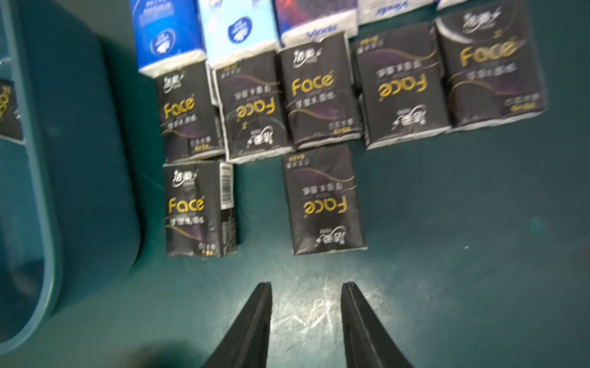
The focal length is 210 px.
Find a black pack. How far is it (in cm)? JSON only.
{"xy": [326, 229], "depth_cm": 13.2}
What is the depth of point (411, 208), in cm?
14.4
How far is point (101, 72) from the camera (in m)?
0.170
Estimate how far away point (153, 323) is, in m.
0.173
